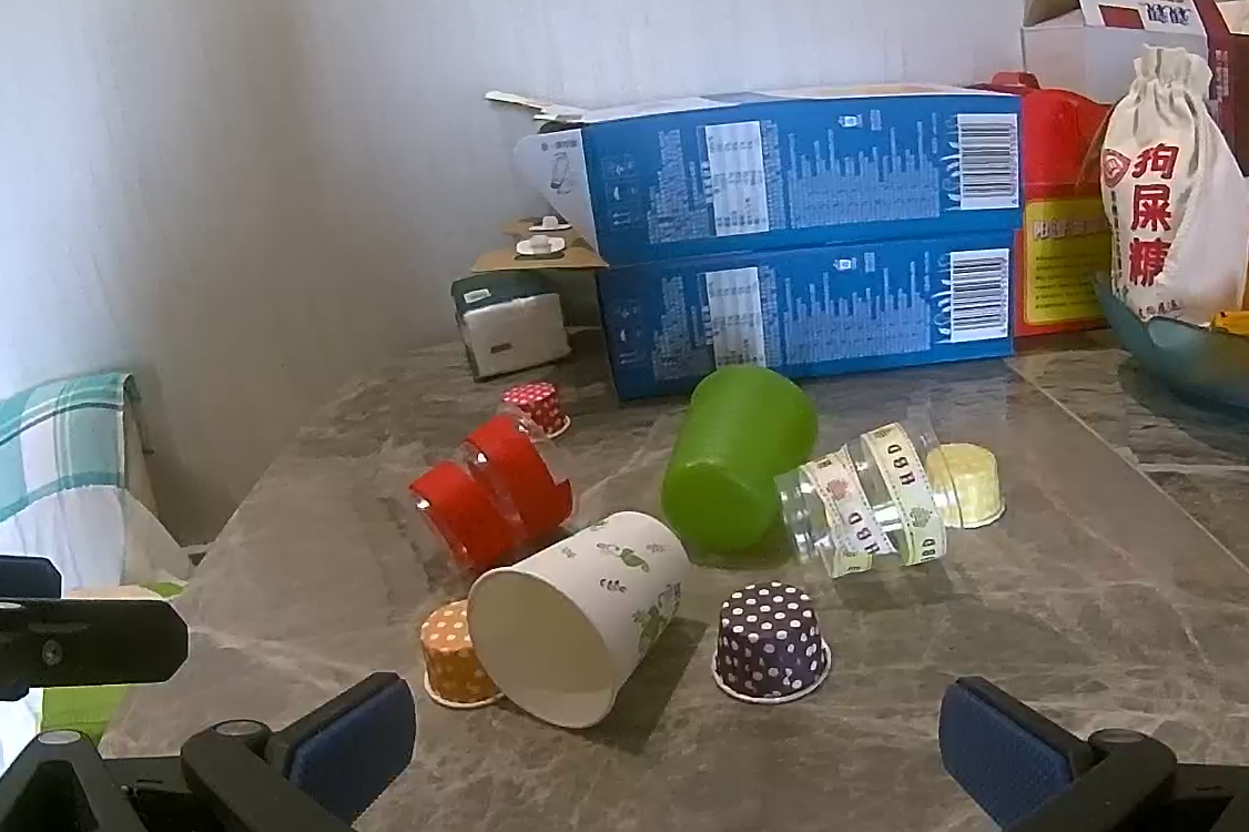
If tape were laid horizontally from the left edge of the picture, which would it reach only using more tape, the green plastic cup at (753, 424) or the white paper cup at (562, 625)?
=> the green plastic cup
Counting sideways only, which of the green plastic cup at (753, 424) or the white paper cup at (562, 625) sits farther from the right side of the frame?
=> the white paper cup
